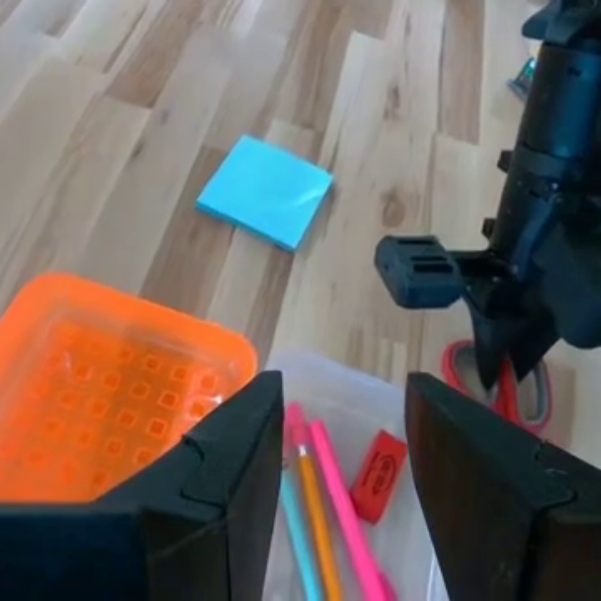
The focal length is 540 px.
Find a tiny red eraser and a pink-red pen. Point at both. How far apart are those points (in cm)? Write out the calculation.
Tiny red eraser: pixel (379, 473), depth ≈ 30.8 cm
Pink-red pen: pixel (341, 499), depth ≈ 29.8 cm
Gap across the image ≈ 2.5 cm
Depth gap = 30.8 - 29.8 = 1.0 cm
Distance = √(gap across the image² + depth gap²) = √(2.5² + 1.0²) = 2.7 cm
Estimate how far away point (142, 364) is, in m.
0.317
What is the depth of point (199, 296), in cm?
35.0
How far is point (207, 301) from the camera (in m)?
0.350
